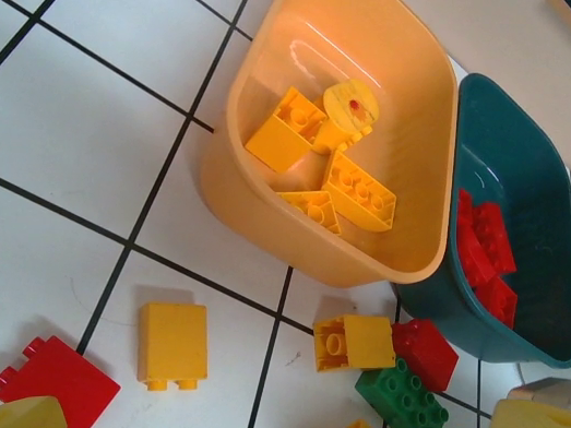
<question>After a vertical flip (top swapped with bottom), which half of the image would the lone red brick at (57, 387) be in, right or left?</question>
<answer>left</answer>
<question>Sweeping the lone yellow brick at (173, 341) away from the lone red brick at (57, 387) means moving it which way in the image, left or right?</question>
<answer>right</answer>
